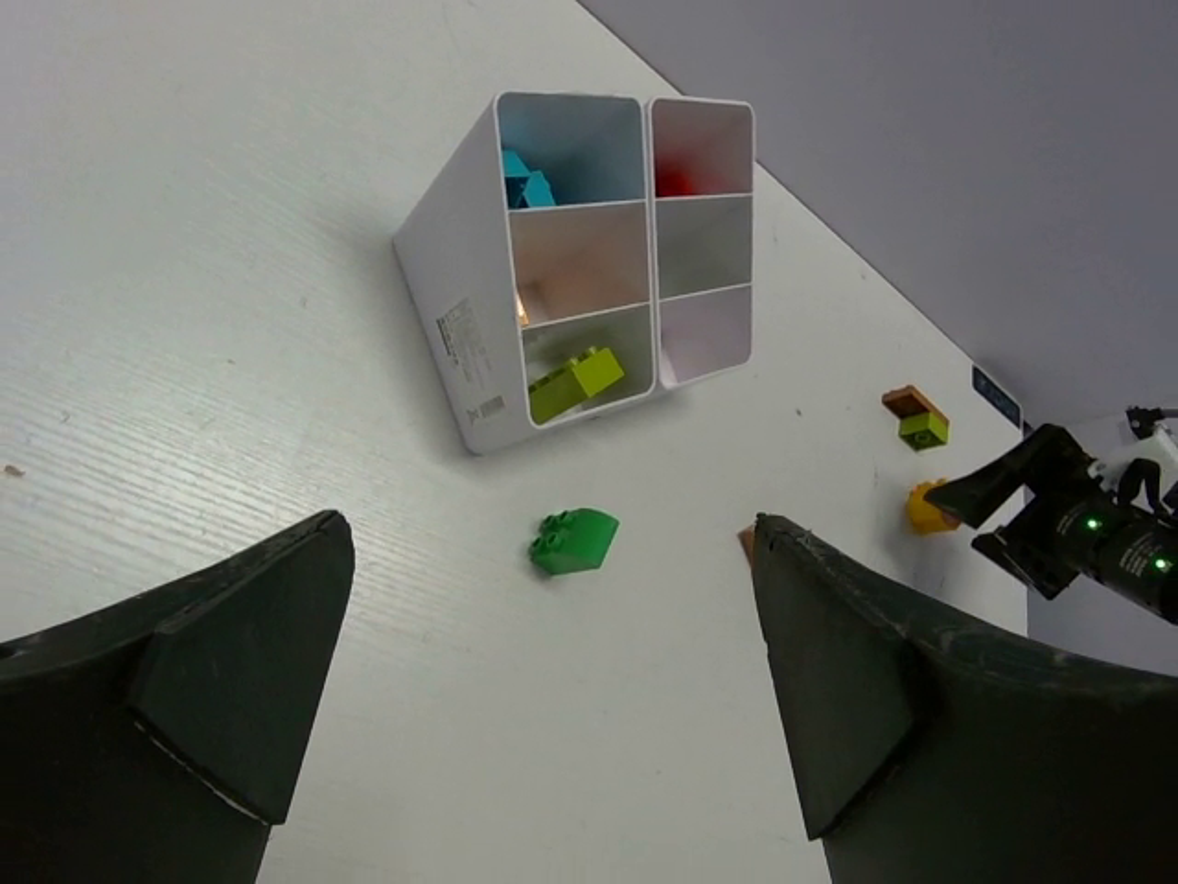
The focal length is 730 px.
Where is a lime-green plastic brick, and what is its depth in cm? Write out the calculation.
Pixel: (923, 431)
Edge pixels: (900, 437), (948, 425)
Span in pixels = √((948 - 900)² + (437 - 425)²) = 49 px
True span ≈ 4.5 cm
Depth = focal length · true span / span in pixels = 730 · 4.5 / 49 = 67.0 cm
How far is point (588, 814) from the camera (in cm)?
41.4
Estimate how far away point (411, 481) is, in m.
0.399
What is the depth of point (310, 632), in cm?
12.6
